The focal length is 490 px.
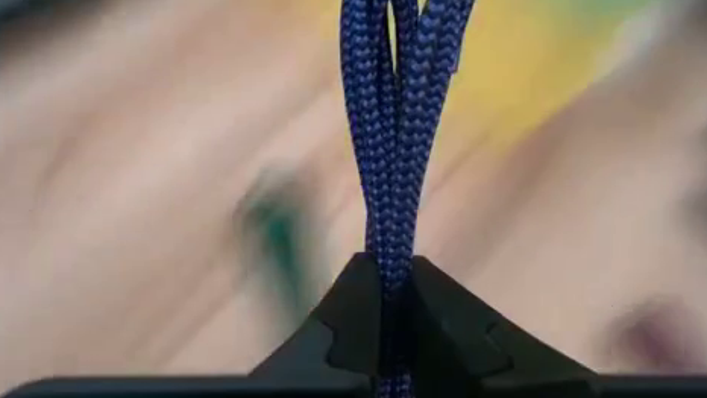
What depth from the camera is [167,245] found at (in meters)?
0.26

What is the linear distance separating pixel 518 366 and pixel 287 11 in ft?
1.15

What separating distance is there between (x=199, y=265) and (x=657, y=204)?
353 mm

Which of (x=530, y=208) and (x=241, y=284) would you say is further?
(x=530, y=208)

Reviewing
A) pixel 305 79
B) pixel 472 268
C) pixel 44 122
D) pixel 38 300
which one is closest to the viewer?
pixel 38 300

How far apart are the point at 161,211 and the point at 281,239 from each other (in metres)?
0.07

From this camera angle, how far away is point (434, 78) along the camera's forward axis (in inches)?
3.68

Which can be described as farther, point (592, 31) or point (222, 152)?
point (592, 31)

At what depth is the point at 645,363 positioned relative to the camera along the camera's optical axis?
31.9cm

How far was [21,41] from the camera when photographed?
28.8 cm

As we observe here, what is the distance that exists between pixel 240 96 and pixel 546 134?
0.24 metres

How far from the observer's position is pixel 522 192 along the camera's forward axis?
355 millimetres

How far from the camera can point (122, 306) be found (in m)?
0.24

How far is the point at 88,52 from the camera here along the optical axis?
0.980 feet

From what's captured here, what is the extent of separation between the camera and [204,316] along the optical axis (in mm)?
249

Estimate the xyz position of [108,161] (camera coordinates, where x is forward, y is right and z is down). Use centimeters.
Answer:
(27.1, -13.6, -2.1)

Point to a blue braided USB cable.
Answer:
[393, 101]

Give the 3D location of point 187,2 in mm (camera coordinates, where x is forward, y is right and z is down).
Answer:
(341, -117, -138)
